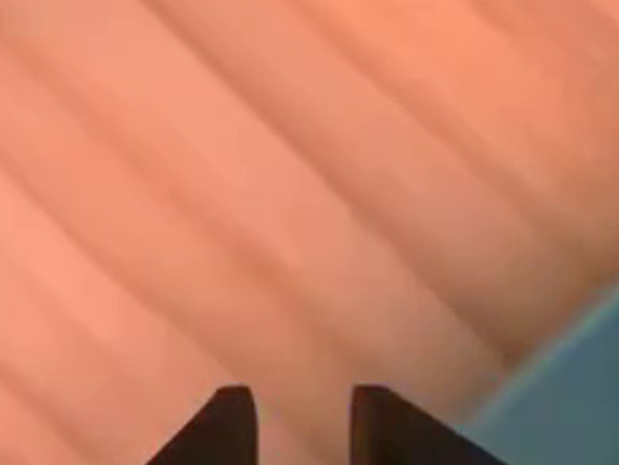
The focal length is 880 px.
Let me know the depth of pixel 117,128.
8.7 inches
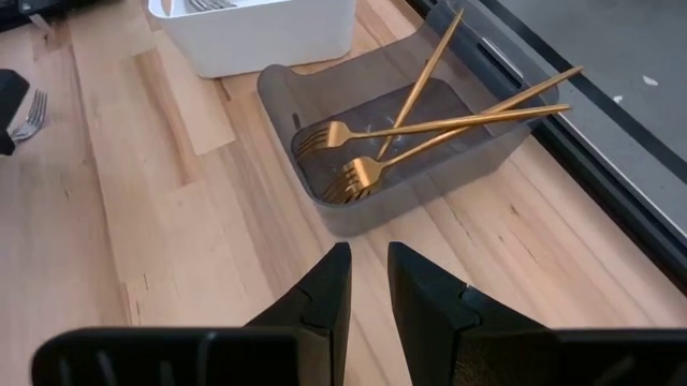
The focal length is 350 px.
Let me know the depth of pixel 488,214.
11.5 inches
